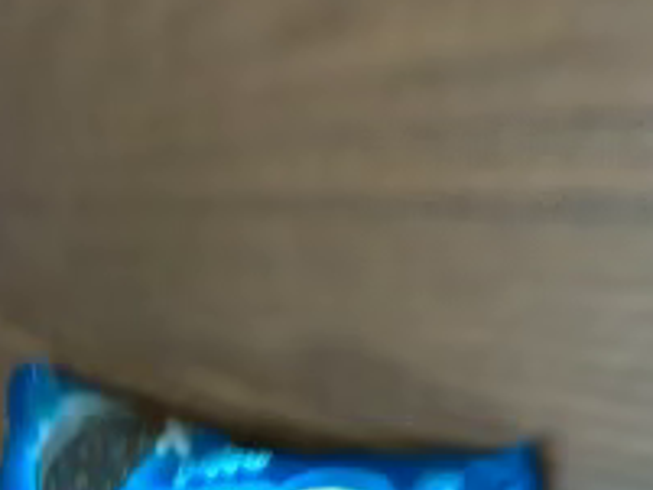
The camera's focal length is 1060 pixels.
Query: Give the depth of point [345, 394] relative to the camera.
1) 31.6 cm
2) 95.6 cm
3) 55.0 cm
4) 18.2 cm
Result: 1) 31.6 cm
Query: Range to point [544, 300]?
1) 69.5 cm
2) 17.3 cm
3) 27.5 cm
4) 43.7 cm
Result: 3) 27.5 cm
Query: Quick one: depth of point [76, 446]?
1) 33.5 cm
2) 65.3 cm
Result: 1) 33.5 cm
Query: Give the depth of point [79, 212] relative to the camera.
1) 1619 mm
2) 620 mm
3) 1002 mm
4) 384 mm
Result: 4) 384 mm
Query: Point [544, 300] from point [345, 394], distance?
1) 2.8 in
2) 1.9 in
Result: 1) 2.8 in
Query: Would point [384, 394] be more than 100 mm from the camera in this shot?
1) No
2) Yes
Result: 2) Yes
